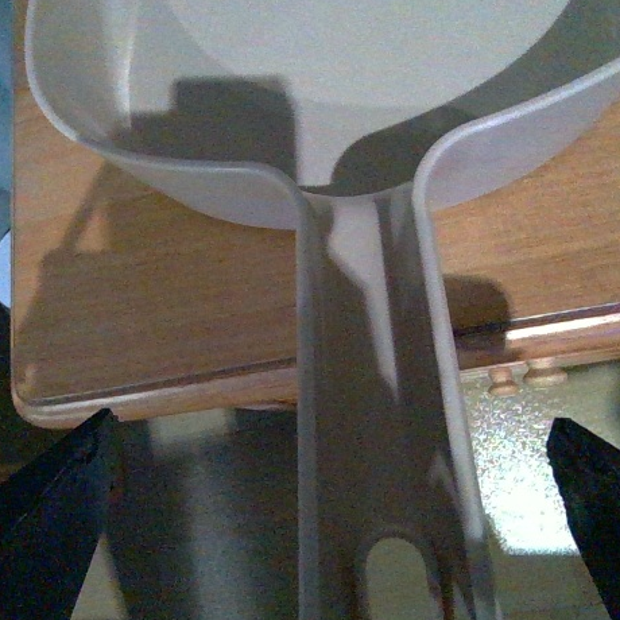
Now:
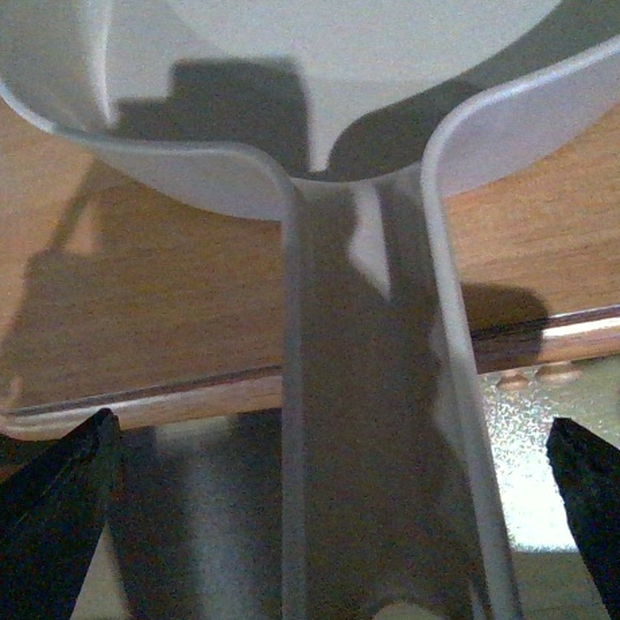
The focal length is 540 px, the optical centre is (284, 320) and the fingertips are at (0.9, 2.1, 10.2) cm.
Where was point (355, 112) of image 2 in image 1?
[354, 134]
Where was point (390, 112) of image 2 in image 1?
[385, 134]
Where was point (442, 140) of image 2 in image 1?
[432, 163]
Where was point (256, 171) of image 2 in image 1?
[274, 188]
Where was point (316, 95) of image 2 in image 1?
[317, 117]
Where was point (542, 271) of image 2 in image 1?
[521, 277]
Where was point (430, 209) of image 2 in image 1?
[420, 223]
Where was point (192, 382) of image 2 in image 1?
[206, 374]
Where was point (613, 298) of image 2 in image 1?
[584, 301]
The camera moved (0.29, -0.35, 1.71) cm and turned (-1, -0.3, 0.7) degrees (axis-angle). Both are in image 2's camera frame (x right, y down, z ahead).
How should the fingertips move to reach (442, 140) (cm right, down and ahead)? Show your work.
Same point in image 1: (432, 163)
Lens distortion: small
Corrected for the turn = (432, 163) rotated by (1, 0.3, -0.7) degrees = (434, 151)
Disparity in y = 151 − 140 = 11 px
Pixels from centre = 151 − 320 = -169 px
Depth = (focal length × move down − pixels from centre × move ahead) ÷ disparity = (540 × (-0.35) − (-169) × 1.71) ÷ 11 = (-189 − (-288.99)) ÷ 11 = 99.99 ÷ 11 = 9.1 cm
Right of the camera = (x − centre x) × depth ÷ focal length = (442 − 284) × 9.1 ÷ 540 = 2.7 cm
Down from the camera = (y − centre y) × depth ÷ focal length = (140 − 320) × 9.1 ÷ 540 = -3.0 cm
Offset = (right, down, depth) − fingertips = (2.7, -3.0, 9.1) − (0.9, 2.1, 10.2) = (1.8, -5.1, -1.1) cm
Would closing now pinch that exact spot? no
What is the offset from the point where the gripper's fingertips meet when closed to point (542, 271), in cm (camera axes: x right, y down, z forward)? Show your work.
Same point in image 1: (521, 277)
Lens distortion: small
Corrected for the turn = (521, 277) rotated by (1, 0.3, -0.7) degrees = (524, 264)
Disparity in x = 524 − 542 = -18 px
Pixels from centre = 524 − 284 = 240 px
Depth = (focal length × move right − pixels from centre × move ahead) ÷ disparity = (540 × 0.29 − 240 × 1.71) ÷ (-18) = (156.6 − 410.4) ÷ (-18) = -253.8 ÷ (-18) = 14.1 cm
Right of the camera = (x − centre x) × depth ÷ focal length = (542 − 284) × 14.1 ÷ 540 = 6.7 cm
Down from the camera = (y − centre y) × depth ÷ focal length = (271 − 320) × 14.1 ÷ 540 = -1.3 cm
Offset = (right, down, depth) − fingertips = (6.7, -1.3, 14.1) − (0.9, 2.1, 10.2) = (5.8, -3.4, 3.9) cm
Would closing now pinch that exact spot? no
